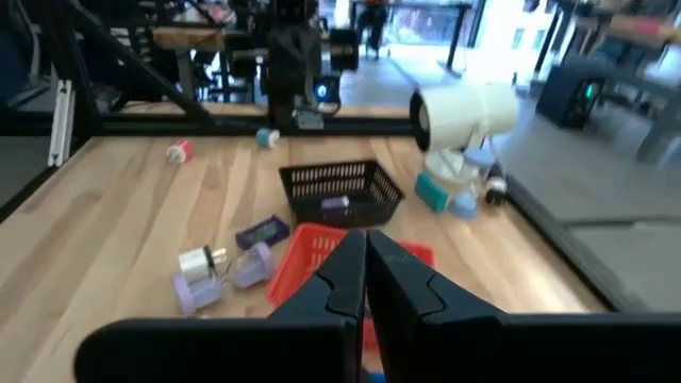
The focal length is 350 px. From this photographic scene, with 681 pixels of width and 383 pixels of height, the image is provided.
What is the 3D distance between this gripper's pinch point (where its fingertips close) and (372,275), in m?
0.022

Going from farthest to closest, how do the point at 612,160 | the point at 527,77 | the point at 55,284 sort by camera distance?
the point at 527,77 → the point at 612,160 → the point at 55,284

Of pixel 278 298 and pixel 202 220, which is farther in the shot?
pixel 202 220

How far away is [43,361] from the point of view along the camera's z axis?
304mm

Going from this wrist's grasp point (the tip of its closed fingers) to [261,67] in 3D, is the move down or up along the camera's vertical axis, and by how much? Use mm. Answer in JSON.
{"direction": "up", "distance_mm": 205}

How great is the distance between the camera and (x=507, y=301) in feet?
1.301

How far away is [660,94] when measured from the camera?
2.495 m

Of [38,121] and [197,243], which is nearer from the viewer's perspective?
[197,243]

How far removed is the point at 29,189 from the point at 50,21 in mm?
270

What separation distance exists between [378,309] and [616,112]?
4.033 metres

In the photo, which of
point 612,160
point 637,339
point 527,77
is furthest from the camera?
point 527,77

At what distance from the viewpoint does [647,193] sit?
2.207 meters

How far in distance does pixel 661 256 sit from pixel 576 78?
1699mm

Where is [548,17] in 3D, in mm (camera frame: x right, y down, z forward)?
(2089, -1699, 3413)

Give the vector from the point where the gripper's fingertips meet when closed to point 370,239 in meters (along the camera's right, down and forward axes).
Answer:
(-0.002, -0.004, -0.014)

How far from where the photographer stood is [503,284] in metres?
0.418

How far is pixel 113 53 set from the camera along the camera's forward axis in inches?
23.02

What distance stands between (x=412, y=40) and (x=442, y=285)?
4341 millimetres

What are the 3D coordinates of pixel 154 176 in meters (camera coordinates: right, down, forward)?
(-0.298, -0.020, 0.560)

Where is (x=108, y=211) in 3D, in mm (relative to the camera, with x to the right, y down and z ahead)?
(-320, 32, 478)

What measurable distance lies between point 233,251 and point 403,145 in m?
0.427

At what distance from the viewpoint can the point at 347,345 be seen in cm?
3.9

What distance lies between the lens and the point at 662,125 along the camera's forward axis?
2.515m

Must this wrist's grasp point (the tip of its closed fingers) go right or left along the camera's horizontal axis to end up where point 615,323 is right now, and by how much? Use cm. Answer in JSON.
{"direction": "right", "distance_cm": 1.8}

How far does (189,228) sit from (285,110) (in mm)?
320

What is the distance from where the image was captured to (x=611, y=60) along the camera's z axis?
2999mm

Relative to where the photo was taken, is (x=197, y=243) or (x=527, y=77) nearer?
(x=197, y=243)
